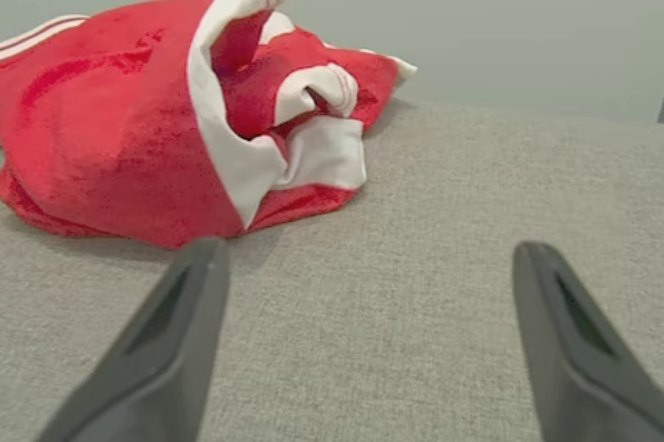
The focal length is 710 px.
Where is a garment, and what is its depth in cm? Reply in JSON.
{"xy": [173, 113], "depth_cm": 26.5}
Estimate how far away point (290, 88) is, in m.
0.297
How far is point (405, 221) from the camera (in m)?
0.337
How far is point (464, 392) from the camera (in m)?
0.249
